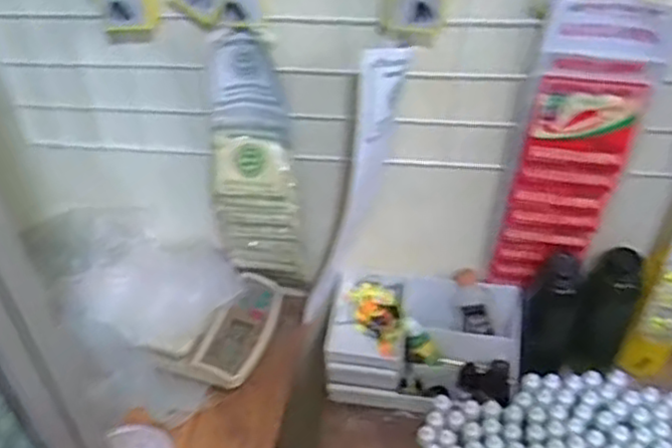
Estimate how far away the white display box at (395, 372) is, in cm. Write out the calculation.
Edges: (323, 342), (520, 342)
Real size ~ 24.7 cm
Apparent size = 520 - 323 = 197 px
Focal length ~ 730 px
Distance = focal length * real size / apparent size = 730 * 24.7 / 197 = 91.5 cm
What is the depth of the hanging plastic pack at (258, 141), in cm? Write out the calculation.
Edges: (240, 27), (267, 277)
Real size ~ 28.9 cm
Apparent size = sqrt((267 - 240)**2 + (277 - 27)**2) = 251 px
Distance = focal length * real size / apparent size = 730 * 28.9 / 251 = 84.1 cm
